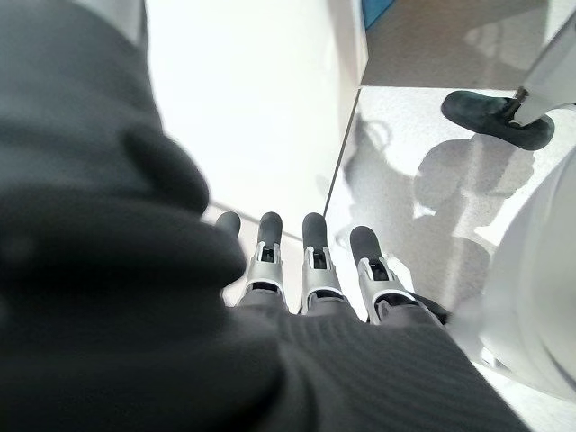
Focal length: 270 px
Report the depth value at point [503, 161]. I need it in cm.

Somewhere near 43.6 centimeters.

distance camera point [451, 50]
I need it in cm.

About 50.3 centimeters from the camera.

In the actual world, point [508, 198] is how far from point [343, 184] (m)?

0.258 meters

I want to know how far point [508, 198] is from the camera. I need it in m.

Roughly 0.422 meters.

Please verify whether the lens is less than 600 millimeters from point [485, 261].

yes

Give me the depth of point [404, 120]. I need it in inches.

It's 19.8 inches away.

